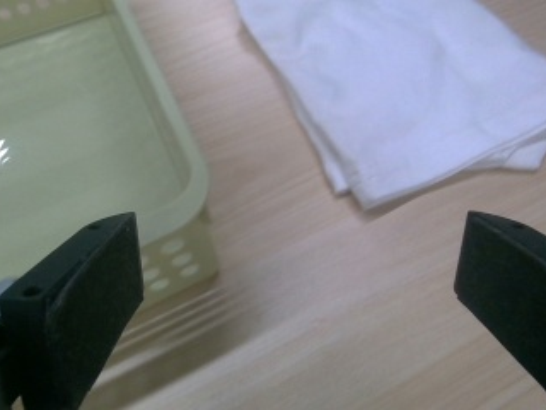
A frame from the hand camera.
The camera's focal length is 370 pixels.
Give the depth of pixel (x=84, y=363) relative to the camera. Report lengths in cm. 6.8
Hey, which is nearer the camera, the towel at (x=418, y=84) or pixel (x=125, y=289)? pixel (x=125, y=289)
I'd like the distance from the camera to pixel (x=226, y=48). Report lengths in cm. 28.6
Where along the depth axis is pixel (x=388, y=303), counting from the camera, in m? 0.185
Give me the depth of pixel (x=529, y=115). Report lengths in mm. 223
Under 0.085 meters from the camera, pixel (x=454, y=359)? No.
